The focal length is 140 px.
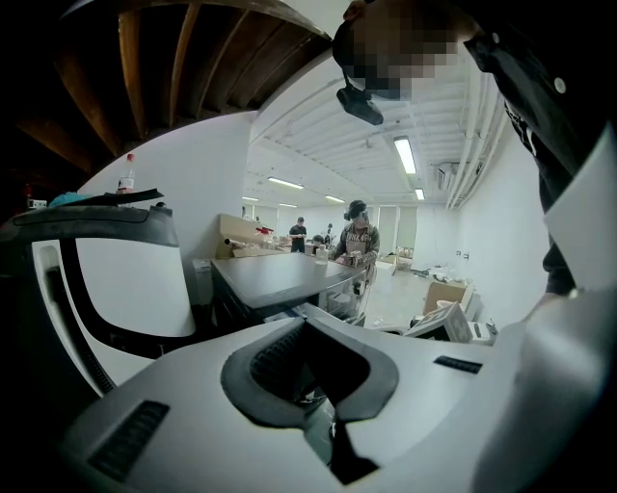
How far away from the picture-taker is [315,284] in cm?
47.0

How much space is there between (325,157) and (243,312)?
333.8cm

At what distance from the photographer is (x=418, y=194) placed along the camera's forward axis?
331.8 cm

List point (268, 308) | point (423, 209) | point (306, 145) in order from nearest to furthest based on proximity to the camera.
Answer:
point (268, 308), point (306, 145), point (423, 209)

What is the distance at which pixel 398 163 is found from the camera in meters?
2.209

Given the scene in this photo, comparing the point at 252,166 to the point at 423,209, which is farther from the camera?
the point at 423,209

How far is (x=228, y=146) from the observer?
53.47 inches

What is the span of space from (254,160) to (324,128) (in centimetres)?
186.5

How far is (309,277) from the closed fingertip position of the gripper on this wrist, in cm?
43.4

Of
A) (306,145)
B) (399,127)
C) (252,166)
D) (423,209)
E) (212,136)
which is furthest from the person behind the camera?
(423,209)

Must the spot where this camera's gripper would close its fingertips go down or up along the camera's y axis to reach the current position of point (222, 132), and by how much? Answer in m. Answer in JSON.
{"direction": "up", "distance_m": 1.319}

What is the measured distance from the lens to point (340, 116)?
5.071 ft

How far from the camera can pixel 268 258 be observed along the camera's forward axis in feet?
2.645

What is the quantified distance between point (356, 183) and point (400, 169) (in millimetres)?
1785

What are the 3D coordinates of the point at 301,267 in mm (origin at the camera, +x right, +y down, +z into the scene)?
(-12, 96, 676)

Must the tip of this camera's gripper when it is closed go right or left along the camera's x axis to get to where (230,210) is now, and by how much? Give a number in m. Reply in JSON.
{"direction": "left", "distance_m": 0.843}

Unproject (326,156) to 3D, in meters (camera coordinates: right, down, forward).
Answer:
(0.477, -1.930, 2.808)

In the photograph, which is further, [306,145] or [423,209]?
[423,209]

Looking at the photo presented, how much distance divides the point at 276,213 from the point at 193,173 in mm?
4998

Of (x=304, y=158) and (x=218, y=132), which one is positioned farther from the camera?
(x=304, y=158)

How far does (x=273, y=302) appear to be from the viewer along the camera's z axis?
1.091 ft

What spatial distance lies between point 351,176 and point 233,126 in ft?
10.520

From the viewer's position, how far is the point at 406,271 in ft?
15.444

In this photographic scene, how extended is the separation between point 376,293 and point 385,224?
8.929 feet

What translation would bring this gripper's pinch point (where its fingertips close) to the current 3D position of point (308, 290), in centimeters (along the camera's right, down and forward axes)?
(0.4, 7.5, 30.8)

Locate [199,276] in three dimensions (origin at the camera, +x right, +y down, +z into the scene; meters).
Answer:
(-0.814, 0.235, 0.986)

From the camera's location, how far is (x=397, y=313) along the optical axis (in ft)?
7.396
